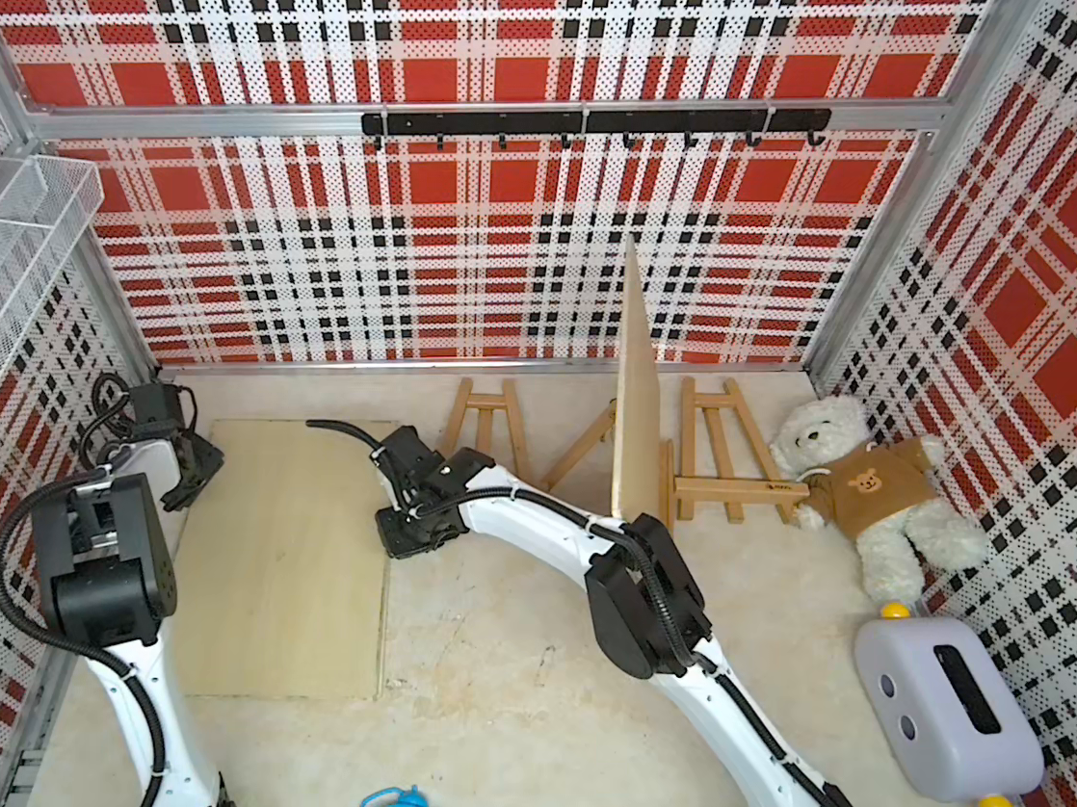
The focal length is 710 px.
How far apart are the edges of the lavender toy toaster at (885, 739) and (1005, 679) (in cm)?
14.3
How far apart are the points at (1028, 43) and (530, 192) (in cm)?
60.0
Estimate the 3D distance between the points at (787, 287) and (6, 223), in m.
1.12
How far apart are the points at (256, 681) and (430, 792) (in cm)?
25.3
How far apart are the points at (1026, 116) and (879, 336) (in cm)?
35.8
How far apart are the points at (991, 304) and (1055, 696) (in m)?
0.46
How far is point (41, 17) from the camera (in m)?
0.83
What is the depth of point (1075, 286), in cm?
75.7
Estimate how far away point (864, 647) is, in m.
0.88
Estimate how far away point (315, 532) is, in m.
1.01
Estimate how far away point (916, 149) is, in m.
0.96
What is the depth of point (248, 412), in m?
1.18
